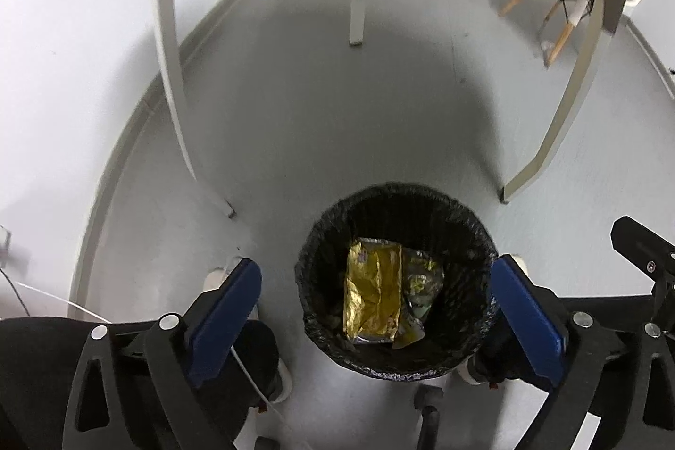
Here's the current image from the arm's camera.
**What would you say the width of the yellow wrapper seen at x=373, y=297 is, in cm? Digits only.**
8.6

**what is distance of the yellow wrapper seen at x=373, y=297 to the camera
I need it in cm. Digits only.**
41.8

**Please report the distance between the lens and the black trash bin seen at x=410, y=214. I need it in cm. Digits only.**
42.6

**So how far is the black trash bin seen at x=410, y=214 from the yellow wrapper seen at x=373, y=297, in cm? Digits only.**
13.9

